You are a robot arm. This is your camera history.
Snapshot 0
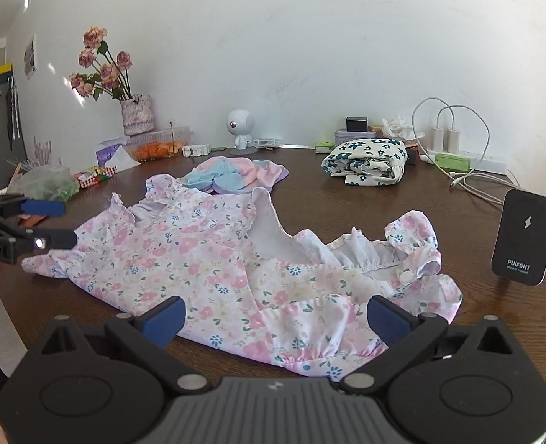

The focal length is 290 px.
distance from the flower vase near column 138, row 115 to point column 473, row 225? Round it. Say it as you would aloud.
one hundred eleven centimetres
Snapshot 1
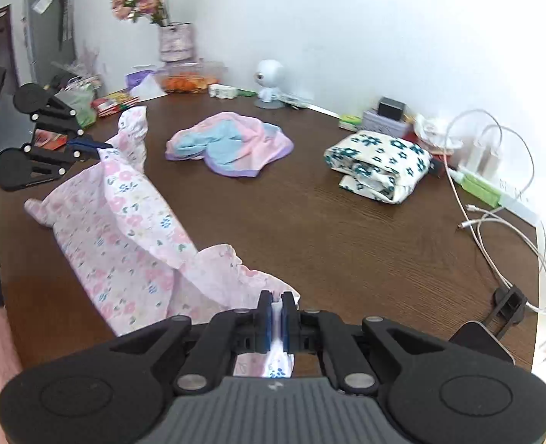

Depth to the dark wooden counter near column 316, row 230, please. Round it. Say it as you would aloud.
thirty-seven centimetres
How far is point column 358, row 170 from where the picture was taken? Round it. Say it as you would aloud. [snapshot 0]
fifty centimetres
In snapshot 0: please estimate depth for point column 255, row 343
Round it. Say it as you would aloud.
twenty centimetres
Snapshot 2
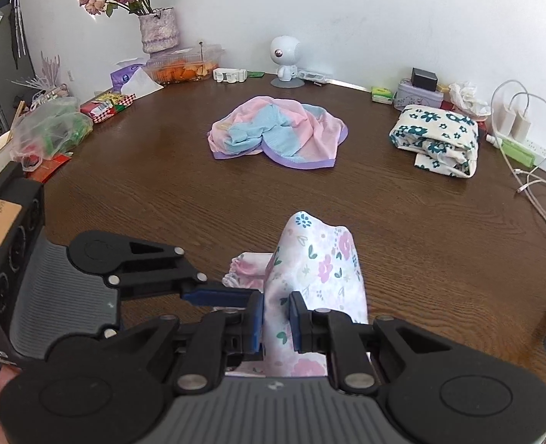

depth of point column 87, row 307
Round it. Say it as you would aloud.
fourteen centimetres
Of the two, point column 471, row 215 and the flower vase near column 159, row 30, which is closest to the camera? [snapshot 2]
point column 471, row 215
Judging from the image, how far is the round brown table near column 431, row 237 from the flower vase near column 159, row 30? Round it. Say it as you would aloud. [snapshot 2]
ninety-six centimetres
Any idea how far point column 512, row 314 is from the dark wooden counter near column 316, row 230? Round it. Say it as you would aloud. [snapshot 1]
twenty-eight centimetres
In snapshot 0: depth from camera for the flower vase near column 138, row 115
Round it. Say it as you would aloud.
ninety-seven centimetres
